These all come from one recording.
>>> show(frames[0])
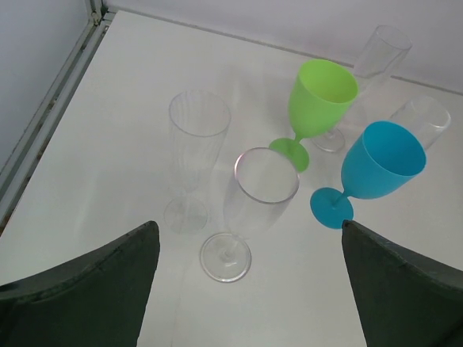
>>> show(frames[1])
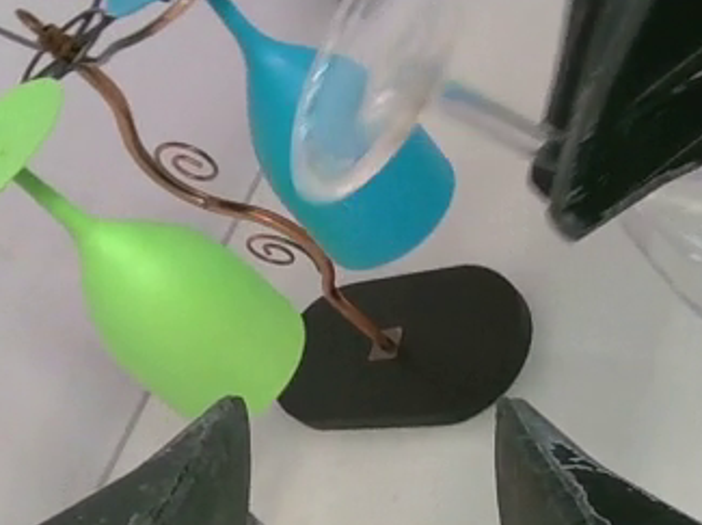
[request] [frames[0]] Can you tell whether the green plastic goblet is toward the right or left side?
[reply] right
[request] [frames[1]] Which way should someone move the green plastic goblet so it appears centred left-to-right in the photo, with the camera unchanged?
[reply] right
